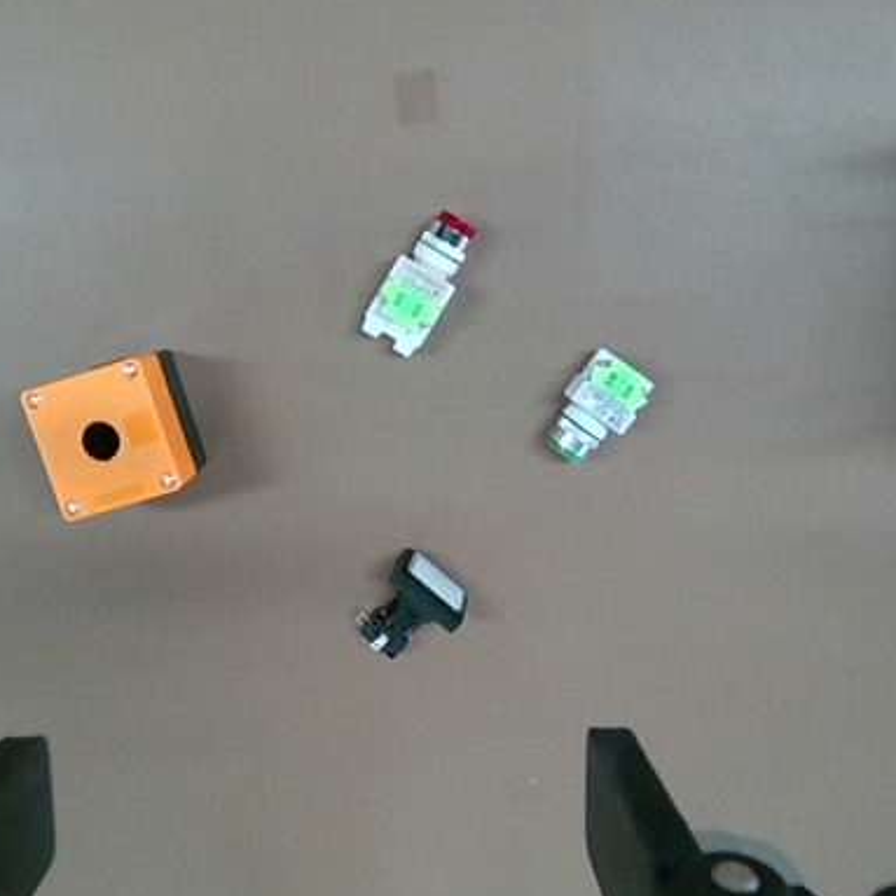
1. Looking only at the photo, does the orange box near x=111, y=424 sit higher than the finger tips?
Yes.
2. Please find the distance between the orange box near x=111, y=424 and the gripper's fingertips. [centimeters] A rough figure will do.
Something like 36 cm.
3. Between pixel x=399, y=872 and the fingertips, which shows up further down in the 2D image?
Pixel x=399, y=872 is further down in the 2D image.
